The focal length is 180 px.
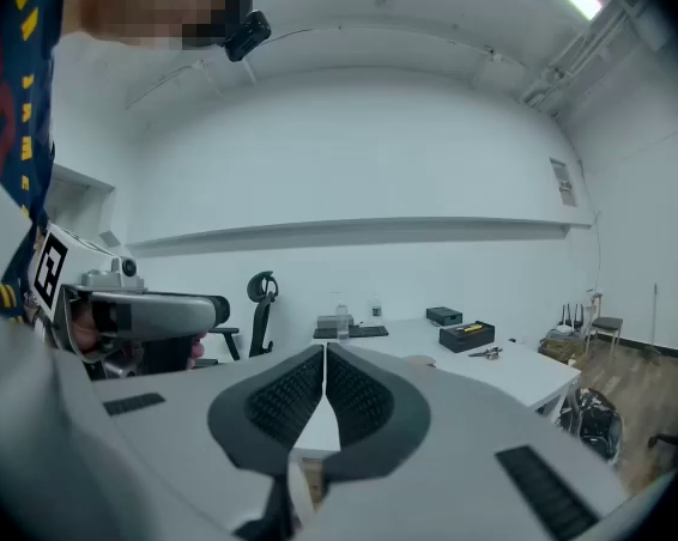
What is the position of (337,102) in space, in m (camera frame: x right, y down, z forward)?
(0.001, -1.365, 1.122)

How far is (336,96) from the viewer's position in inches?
44.08

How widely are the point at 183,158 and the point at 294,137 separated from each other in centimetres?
111.7

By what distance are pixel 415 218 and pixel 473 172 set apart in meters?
0.66

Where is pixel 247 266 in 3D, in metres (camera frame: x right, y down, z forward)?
(-0.723, -0.026, 1.326)

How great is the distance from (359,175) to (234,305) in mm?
1388

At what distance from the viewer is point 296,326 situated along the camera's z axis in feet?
4.32

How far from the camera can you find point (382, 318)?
130.1cm

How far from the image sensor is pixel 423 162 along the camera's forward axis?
1118 millimetres

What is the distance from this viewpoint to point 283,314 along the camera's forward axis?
1.32 metres

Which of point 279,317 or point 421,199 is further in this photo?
point 279,317

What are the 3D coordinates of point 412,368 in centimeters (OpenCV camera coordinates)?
(3.4, 4.6, 7.7)

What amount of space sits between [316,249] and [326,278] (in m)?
0.22

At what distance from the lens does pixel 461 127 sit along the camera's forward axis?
1.10 meters

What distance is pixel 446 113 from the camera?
3.603 ft

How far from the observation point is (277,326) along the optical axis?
1.32 metres

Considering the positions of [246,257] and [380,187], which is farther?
[246,257]

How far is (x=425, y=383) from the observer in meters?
0.06

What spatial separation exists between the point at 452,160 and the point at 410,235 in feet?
2.22

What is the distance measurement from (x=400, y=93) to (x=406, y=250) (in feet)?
4.50
